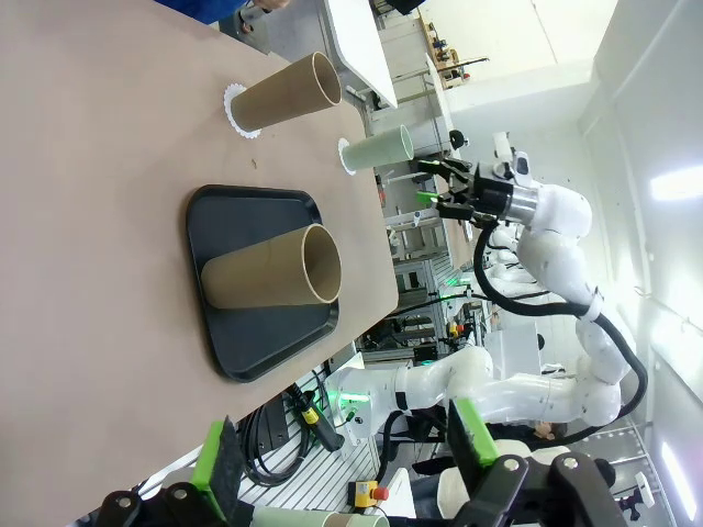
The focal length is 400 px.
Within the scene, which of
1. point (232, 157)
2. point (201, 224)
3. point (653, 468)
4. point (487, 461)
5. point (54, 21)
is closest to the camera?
point (487, 461)

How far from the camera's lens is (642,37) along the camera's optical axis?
6.845 feet

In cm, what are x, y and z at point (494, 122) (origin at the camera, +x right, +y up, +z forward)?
(145.9, 149.1, 367.4)

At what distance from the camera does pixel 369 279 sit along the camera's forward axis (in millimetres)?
935

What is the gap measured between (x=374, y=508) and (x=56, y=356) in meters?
1.015

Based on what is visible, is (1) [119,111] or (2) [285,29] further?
(2) [285,29]

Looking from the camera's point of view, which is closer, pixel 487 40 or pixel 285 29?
pixel 285 29

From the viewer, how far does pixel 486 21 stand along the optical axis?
10.557ft

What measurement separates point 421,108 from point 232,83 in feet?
10.836

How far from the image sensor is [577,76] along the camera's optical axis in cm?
297.6

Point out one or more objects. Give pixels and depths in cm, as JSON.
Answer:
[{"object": "tan cup", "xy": [268, 269], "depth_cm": 41.3}]

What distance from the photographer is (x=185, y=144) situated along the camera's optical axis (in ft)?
1.477

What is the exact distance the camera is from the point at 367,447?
3.807ft

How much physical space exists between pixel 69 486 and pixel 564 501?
374 mm

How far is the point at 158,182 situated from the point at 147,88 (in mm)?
119

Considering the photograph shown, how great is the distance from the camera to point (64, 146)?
0.296 metres

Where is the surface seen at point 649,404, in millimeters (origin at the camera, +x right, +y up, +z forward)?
(3072, -1391, 3098)

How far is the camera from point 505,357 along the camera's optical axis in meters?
2.465
